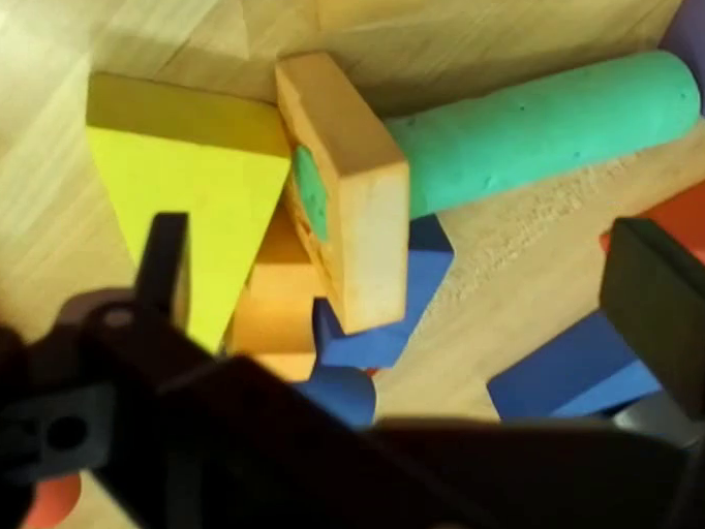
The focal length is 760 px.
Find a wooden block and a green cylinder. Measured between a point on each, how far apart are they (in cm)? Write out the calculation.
Wooden block: at (374, 221), depth ≈ 23.9 cm
Green cylinder: at (544, 122), depth ≈ 27.5 cm
Offset in the image plane ≈ 7.5 cm
Depth offset = 27.5 − 23.9 = 3.6 cm
Distance = √(offset in the image plane² + depth offset²) = √(7.5² + 3.6²) = 8.3 cm
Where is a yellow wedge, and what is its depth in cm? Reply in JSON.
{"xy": [188, 166], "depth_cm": 26.7}
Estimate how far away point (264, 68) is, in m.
0.29
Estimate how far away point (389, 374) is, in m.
0.43
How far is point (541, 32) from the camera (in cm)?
30.0
